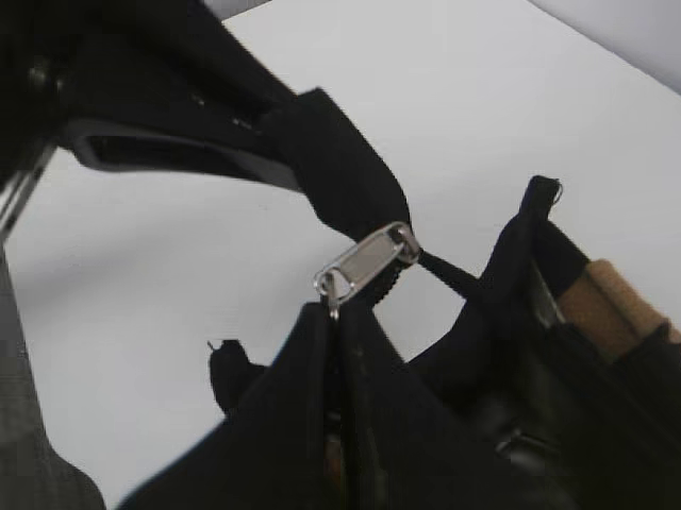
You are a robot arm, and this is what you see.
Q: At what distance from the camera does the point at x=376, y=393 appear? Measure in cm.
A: 8.1 centimetres
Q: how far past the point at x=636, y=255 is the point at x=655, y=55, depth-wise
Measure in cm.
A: 10.7 centimetres
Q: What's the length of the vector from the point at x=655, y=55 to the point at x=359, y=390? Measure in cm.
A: 52.3 centimetres
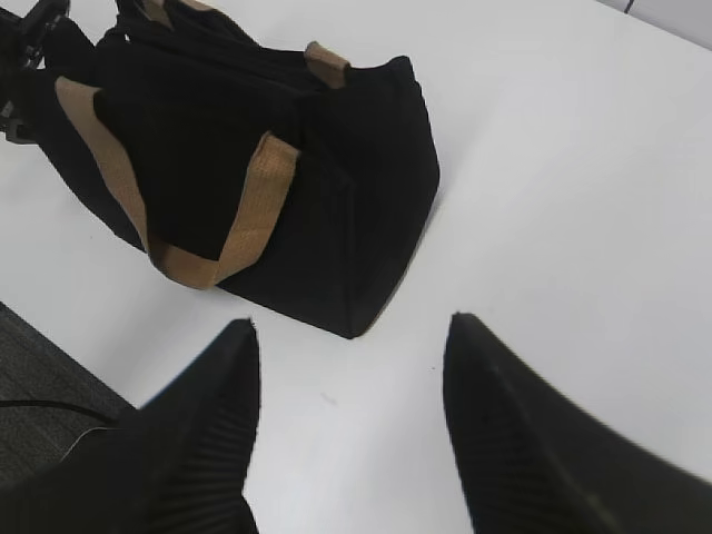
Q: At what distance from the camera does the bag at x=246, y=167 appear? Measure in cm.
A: 30.8 centimetres
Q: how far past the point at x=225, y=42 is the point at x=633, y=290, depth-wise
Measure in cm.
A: 12.0 centimetres
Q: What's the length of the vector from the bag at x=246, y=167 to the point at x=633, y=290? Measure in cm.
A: 31.1 centimetres
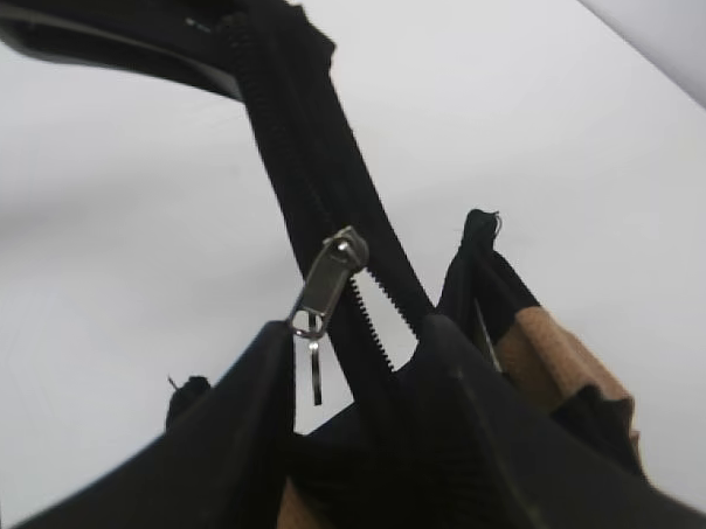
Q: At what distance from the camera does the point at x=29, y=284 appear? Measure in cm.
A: 39.3 centimetres
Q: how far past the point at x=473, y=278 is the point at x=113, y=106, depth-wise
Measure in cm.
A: 32.8 centimetres
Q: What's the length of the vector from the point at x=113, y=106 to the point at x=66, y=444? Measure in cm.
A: 29.0 centimetres
